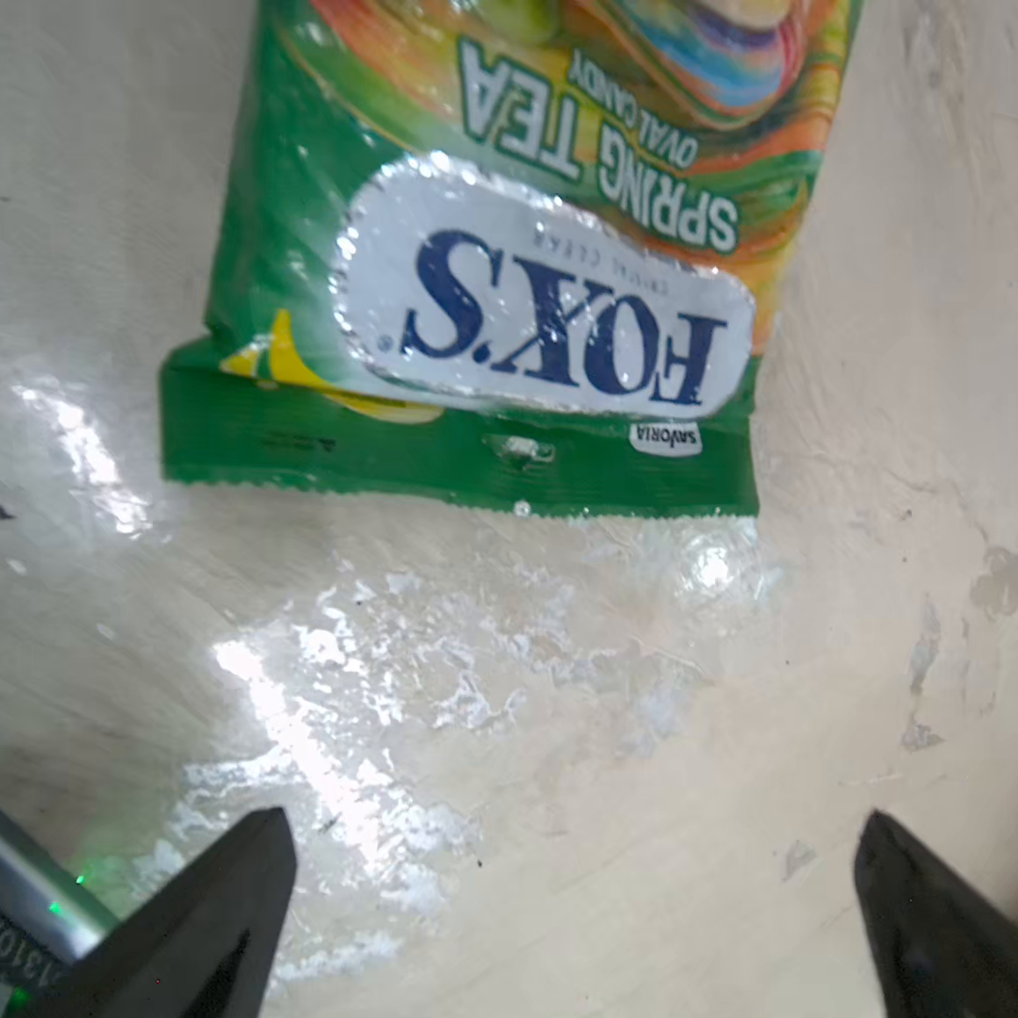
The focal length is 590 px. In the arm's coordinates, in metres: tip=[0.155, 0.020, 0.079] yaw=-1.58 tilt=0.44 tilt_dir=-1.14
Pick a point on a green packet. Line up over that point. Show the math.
Green packet: pixel (523, 181)
Where the gripper would land: (459, 642)
Error right in the image ≈ 0.006 m
Error up in the image ≈ 0.096 m
Image right, in the arm's axes = (cos(yaw), sin(yaw)) = (cos(-1.58), sin(-1.58)) = (-0.009, -1.000)
Image up, in the arm's axes = (-sin(yaw), cos(yaw)) = (1.000, -0.009)
Move = error right × image right + error up × image up = 0.006 × (-0.009, -1.000) + 0.096 × (1.000, -0.009) = (0.096, -0.007) m
Goal = tip + move = (0.155, 0.020) + (0.096, -0.007) = (0.251, 0.013) m
Length of the move = √(0.096² + (-0.007)²) = 0.096 m
Lined up to begin with (within 0.02 m)? 0.096 ≥ 0.02, so no
